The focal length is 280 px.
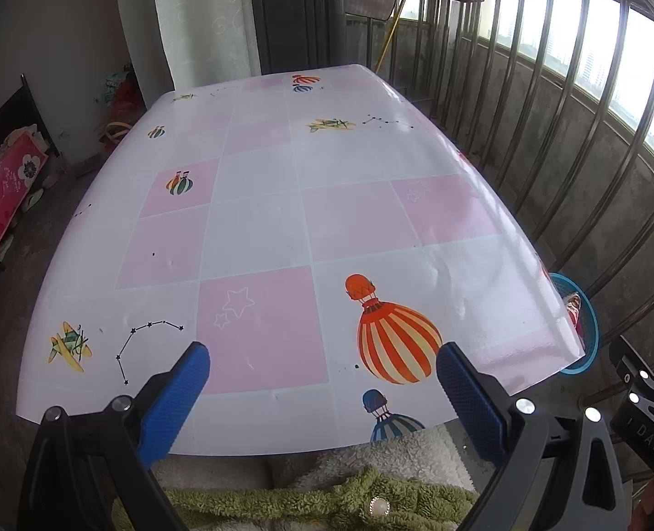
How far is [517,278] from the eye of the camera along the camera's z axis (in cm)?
22.7

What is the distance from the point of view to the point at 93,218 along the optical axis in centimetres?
28.5

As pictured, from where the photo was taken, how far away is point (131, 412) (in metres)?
0.058

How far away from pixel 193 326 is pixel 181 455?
4.05 inches

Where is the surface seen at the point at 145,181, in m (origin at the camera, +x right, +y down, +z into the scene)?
(-0.254, -0.119, 0.324)

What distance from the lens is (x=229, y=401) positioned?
0.559ft

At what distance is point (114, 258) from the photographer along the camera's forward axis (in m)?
0.244

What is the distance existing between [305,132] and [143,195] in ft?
0.793

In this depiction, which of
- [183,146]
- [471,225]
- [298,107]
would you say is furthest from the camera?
[298,107]

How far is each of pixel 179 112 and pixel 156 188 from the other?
299 mm

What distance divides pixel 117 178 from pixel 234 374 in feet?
1.229

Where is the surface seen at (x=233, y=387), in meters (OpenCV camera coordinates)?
(-0.065, 0.085, 0.176)

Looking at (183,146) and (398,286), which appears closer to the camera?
(398,286)

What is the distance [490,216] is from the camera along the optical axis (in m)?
0.272

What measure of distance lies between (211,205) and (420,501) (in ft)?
1.160

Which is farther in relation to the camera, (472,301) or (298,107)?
(298,107)

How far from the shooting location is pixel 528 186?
83.3 cm

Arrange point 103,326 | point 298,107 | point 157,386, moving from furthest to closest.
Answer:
1. point 298,107
2. point 103,326
3. point 157,386

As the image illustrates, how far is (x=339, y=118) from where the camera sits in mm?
407

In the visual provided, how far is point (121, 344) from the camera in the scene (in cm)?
18.9

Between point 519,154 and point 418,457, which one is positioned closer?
point 418,457

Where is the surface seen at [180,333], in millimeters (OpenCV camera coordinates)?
(-116, 54, 198)

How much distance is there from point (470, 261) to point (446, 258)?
0.024m
